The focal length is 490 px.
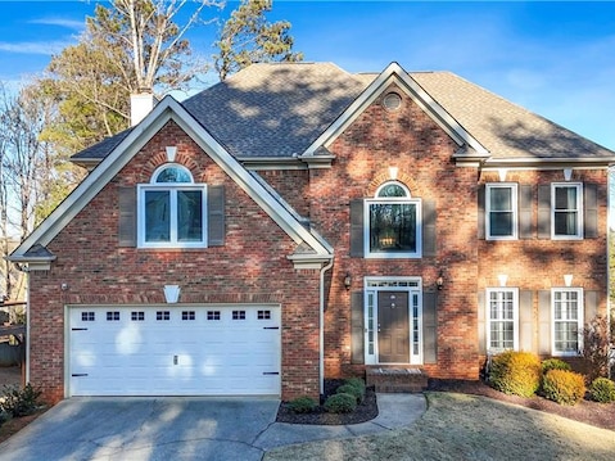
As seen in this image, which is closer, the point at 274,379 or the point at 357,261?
the point at 274,379

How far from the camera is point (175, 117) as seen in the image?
10355 mm

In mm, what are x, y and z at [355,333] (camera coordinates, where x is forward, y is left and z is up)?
(12748, -1251, -2692)

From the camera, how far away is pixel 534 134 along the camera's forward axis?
1472 cm

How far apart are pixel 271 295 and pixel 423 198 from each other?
5.03 m

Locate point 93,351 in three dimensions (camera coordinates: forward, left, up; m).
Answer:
(10.48, 4.56, -2.57)

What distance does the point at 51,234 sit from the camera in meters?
10.4

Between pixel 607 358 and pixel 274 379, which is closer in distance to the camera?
pixel 274 379

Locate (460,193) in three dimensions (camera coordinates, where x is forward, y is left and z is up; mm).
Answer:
(12693, -4012, 977)

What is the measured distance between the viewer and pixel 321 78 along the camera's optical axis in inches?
689

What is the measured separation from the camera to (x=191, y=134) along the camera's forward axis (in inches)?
410

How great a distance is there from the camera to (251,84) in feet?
57.2

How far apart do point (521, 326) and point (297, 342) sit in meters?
7.28

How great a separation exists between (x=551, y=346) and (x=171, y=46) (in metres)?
23.7

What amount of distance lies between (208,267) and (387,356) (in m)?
5.40

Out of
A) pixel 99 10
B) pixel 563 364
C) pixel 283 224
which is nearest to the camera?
pixel 283 224

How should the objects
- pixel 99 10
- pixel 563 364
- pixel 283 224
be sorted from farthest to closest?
pixel 99 10
pixel 563 364
pixel 283 224

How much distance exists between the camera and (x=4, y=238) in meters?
28.4

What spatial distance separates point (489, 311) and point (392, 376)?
13.4 ft

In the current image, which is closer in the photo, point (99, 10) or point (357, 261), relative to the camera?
point (357, 261)

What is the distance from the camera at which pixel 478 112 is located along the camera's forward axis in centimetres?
1586

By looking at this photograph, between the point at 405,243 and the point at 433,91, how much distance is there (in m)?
6.79

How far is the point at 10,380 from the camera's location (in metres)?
20.5
